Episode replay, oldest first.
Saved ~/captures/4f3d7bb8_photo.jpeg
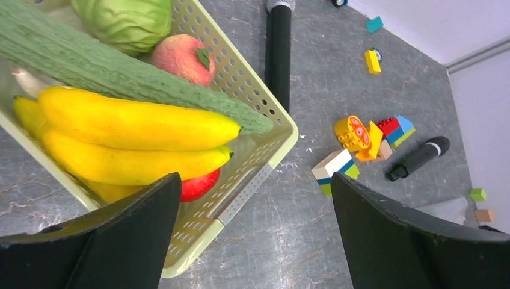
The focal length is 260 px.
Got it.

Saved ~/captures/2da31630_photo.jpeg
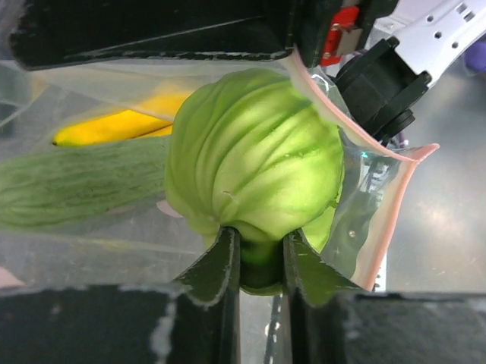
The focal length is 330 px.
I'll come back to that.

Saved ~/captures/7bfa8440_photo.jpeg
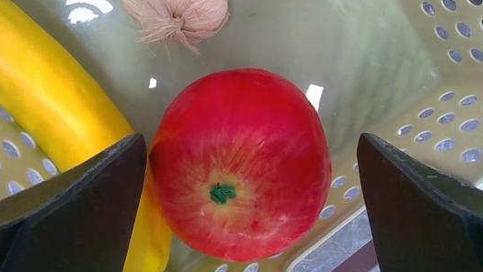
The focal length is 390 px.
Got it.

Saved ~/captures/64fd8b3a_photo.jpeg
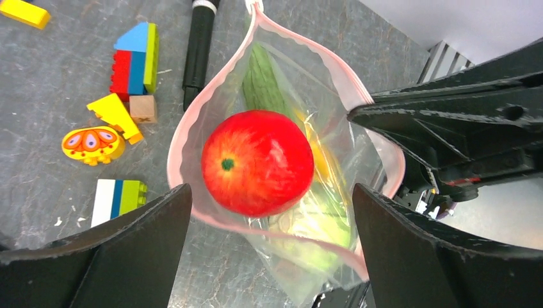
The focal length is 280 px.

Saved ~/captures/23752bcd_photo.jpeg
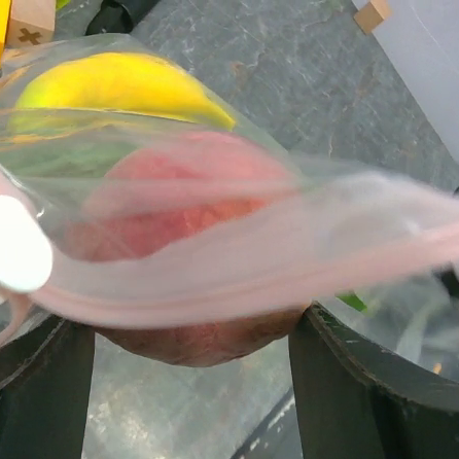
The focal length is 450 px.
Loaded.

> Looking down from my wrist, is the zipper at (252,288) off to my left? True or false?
False
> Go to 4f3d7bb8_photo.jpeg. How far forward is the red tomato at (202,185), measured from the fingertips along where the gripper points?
Approximately 4.8 centimeters.
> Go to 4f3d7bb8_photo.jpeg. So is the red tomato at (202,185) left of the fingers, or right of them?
Left, as far as I can tell.
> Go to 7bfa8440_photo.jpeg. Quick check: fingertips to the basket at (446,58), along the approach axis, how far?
6.7 centimeters ahead.
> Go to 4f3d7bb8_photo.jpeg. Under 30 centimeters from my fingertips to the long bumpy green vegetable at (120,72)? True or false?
True
